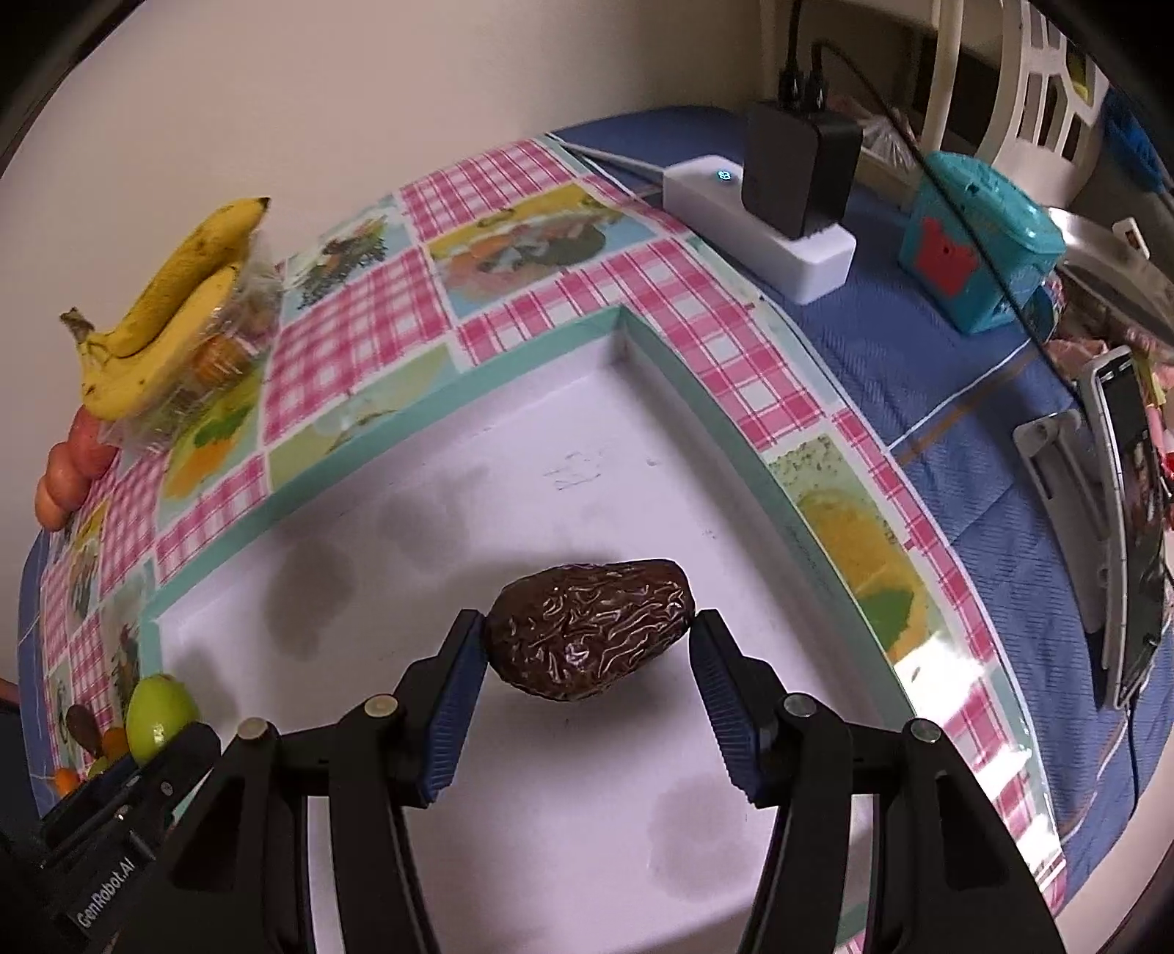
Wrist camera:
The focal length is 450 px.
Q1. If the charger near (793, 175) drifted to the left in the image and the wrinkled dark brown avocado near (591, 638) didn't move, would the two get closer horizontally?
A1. yes

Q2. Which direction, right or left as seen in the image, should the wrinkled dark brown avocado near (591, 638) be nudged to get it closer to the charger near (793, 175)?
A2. right

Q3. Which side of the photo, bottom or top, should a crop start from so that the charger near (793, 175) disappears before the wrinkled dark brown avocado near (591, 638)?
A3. top

